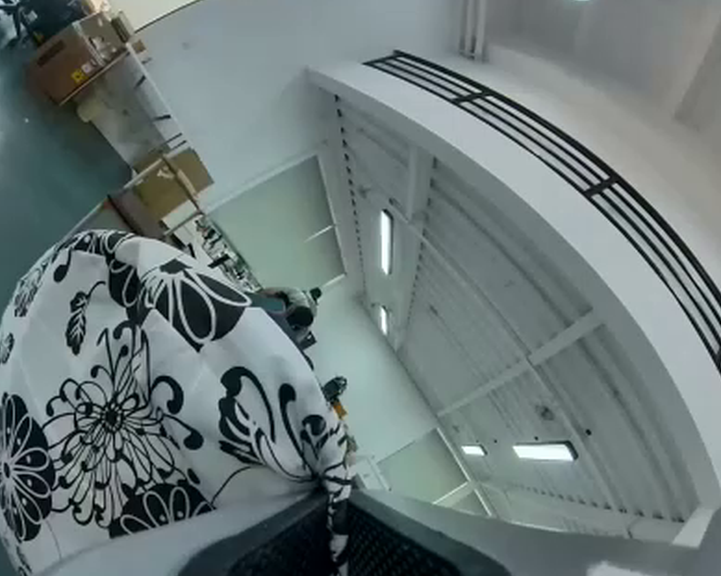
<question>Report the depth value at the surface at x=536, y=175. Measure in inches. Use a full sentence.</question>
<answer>The range from the camera to the surface at x=536, y=175 is 68in.</answer>
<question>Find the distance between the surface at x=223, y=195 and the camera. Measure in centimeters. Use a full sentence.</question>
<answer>In camera coordinates, the surface at x=223, y=195 has a depth of 368cm.</answer>
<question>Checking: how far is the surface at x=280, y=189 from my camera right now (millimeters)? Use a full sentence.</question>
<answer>Along the camera's viewing axis, the surface at x=280, y=189 is 4217mm out.</answer>
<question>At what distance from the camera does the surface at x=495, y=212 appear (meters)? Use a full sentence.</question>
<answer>Along the camera's viewing axis, the surface at x=495, y=212 is 2.21m out.</answer>
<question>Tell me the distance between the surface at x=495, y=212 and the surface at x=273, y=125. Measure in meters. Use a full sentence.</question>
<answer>A straight line from the surface at x=495, y=212 to the surface at x=273, y=125 would be 2.86m long.</answer>
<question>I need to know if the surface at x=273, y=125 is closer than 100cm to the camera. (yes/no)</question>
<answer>no</answer>
